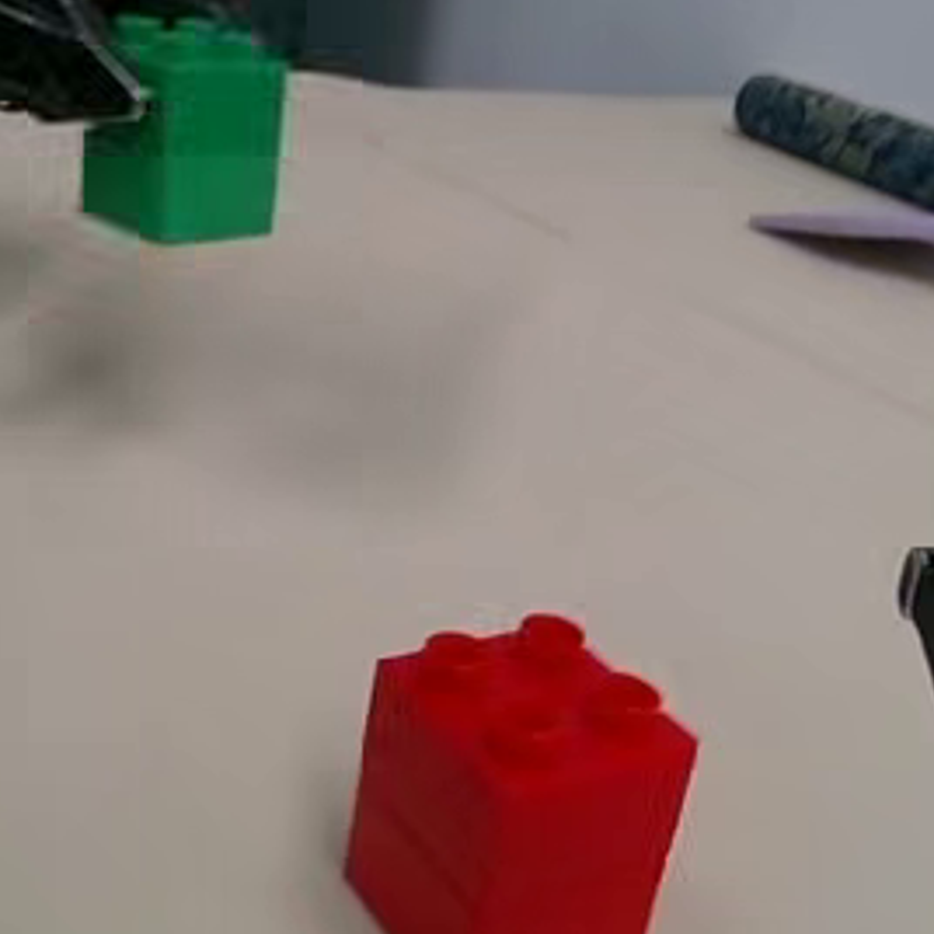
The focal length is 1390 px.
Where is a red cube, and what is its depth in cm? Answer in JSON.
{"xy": [521, 810], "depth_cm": 16.3}
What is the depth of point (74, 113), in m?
0.31
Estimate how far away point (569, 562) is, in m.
0.29
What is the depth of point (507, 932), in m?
0.17
